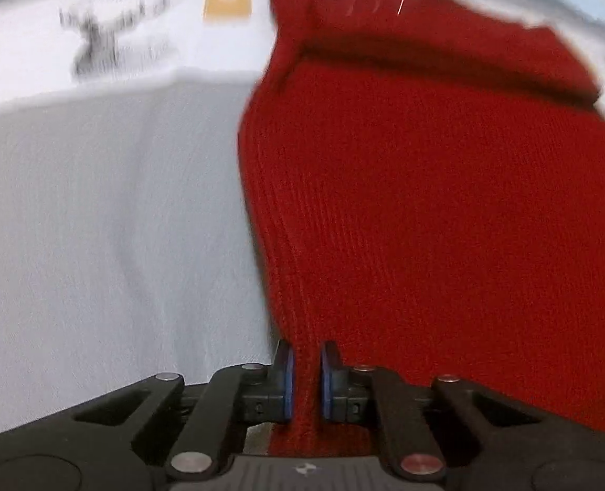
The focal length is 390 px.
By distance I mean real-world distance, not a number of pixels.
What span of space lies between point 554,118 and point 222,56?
388mm

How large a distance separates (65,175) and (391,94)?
0.31 metres

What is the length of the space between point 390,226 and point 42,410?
267mm

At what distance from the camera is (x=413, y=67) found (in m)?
0.38

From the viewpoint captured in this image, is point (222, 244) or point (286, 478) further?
point (222, 244)

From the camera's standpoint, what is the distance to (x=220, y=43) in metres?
0.39

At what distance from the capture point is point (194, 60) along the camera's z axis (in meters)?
0.37

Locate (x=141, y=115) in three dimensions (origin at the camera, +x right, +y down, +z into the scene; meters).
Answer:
(-0.147, -0.120, 0.322)

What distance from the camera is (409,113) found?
13.44 inches

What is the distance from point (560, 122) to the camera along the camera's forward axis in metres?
0.38

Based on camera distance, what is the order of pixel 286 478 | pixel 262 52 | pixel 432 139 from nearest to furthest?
1. pixel 286 478
2. pixel 432 139
3. pixel 262 52

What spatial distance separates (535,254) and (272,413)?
0.860 ft

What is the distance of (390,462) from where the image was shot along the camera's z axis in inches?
2.37

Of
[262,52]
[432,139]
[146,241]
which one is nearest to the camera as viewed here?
[146,241]

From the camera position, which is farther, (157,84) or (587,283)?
(157,84)

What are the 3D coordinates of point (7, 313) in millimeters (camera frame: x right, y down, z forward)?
(-213, 47, 219)

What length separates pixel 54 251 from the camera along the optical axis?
9.74 inches

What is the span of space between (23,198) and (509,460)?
1.161 feet

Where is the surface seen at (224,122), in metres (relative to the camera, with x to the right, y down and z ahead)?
(-0.068, -0.107, 0.326)

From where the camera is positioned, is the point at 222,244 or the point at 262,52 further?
the point at 262,52

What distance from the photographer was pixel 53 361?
210 mm

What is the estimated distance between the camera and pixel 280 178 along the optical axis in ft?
0.92

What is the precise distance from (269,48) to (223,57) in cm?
5.3
